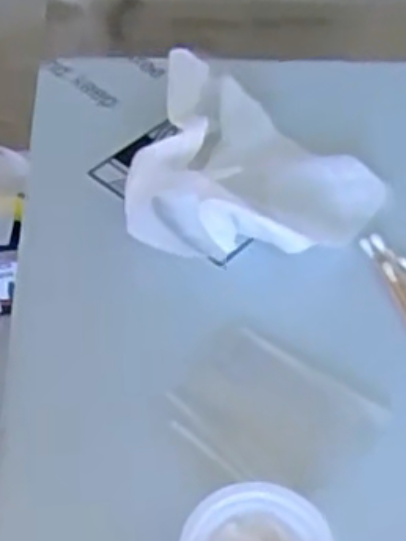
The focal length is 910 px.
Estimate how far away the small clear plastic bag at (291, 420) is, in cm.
39.0
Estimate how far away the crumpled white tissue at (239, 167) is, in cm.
46.3
